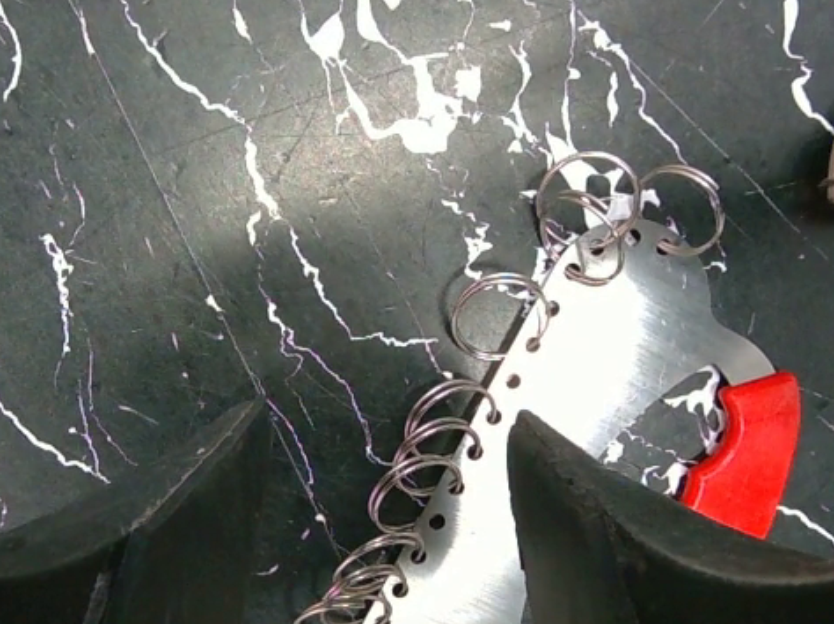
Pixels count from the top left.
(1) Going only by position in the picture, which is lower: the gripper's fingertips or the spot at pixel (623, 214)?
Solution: the gripper's fingertips
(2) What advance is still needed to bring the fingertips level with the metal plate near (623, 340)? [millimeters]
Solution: 29 mm
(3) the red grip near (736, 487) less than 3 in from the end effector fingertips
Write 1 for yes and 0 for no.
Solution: 0
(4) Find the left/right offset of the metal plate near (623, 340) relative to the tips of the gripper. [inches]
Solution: right by 2.3 in
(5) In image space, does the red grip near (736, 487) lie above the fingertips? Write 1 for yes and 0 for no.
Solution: 0
